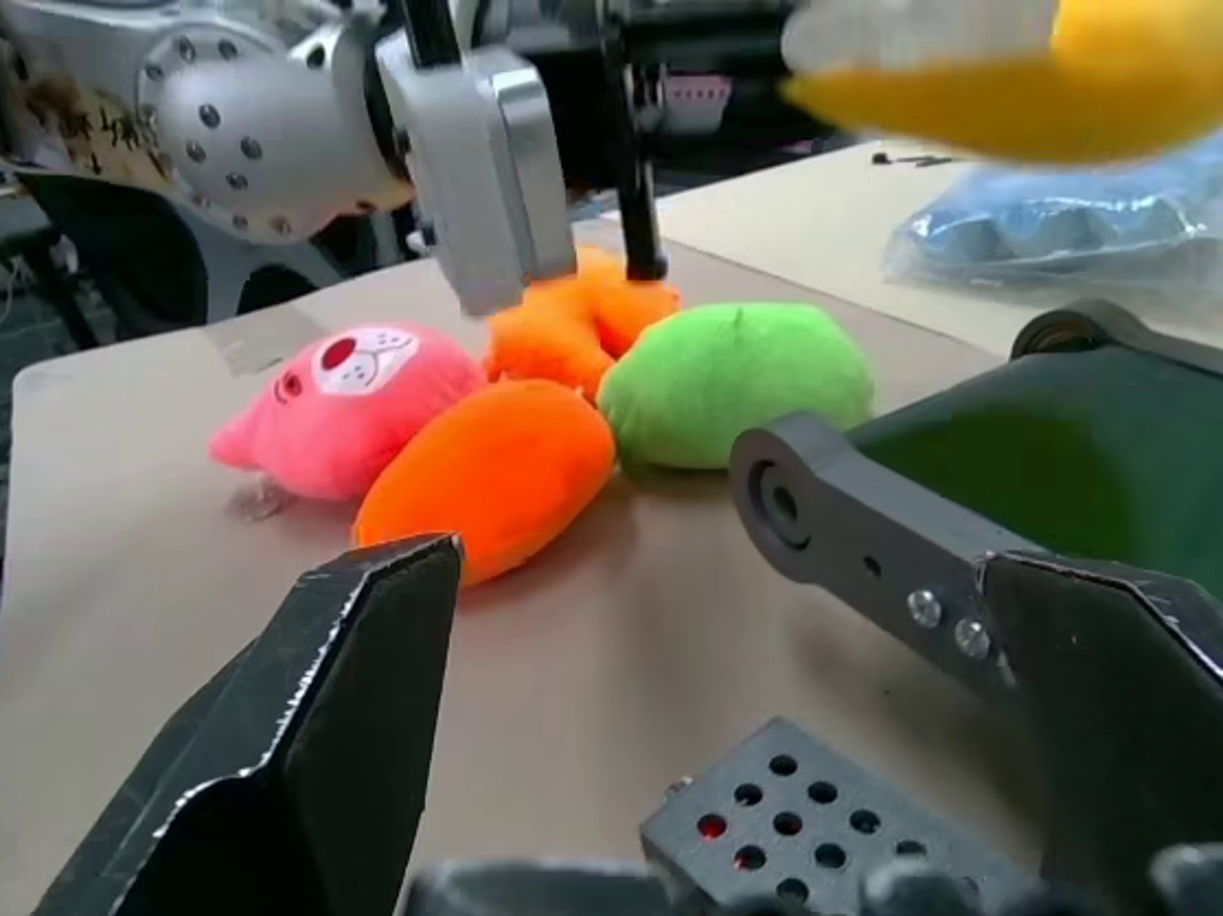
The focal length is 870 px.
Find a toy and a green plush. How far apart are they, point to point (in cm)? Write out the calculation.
Toy: at (347, 404), depth ~ 32.6 cm
Green plush: at (711, 373), depth ~ 31.9 cm
Offset across the image ~ 13.7 cm
Depth offset = 32.6 - 31.9 = 0.7 cm
Straight-line distance = sqrt(offset across the image**2 + depth offset**2) = sqrt(13.7**2 + 0.7**2) = 13.7 cm
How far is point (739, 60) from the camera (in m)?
0.197
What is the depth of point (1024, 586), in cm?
9.4
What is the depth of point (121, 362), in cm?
53.3
